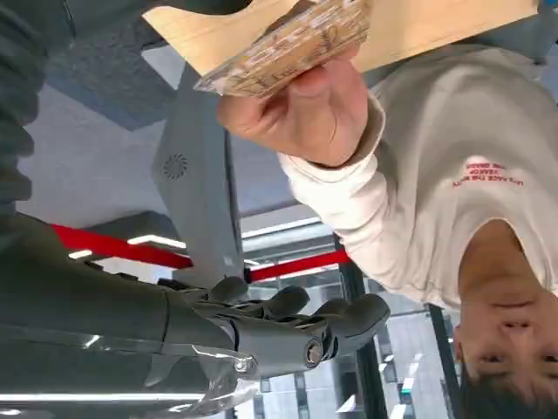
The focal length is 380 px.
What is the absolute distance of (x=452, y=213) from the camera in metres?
0.55

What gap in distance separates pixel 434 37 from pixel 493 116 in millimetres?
161

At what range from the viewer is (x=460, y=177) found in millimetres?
538

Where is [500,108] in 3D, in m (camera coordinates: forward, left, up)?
(0.558, -0.334, 0.152)

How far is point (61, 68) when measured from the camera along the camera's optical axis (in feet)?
5.11

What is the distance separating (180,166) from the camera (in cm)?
131.7

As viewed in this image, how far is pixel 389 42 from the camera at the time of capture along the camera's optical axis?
48.9 centimetres

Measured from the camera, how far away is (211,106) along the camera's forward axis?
1.37 meters

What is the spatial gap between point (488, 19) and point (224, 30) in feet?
1.09

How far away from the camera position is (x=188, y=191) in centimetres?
131.9

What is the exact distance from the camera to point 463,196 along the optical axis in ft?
1.77

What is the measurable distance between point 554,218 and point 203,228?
40.77 inches

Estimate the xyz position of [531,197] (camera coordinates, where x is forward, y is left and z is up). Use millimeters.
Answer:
(517, -354, 17)

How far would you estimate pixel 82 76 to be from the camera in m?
1.62

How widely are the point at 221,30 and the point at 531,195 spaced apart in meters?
0.47

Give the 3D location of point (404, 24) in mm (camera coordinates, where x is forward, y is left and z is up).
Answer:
(462, -155, 228)
